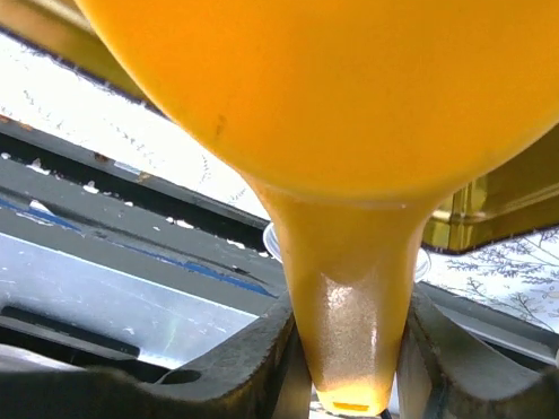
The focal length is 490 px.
The distance from the camera to the spot at pixel column 393, row 207 is 0.063m.
The distance from the camera to the spot at pixel column 451, row 287 is 0.279m.
The distance from the camera to the spot at pixel column 223, row 57 is 0.055m.
The distance from the camera to the spot at pixel column 358, row 80 is 0.054m.
The distance from the camera to the spot at pixel column 127, row 282 is 0.413m.
The distance from the camera to the spot at pixel column 83, row 211 is 0.311m.
Seen from the camera, the spot at pixel column 138, row 118 lies at a depth of 0.209m.
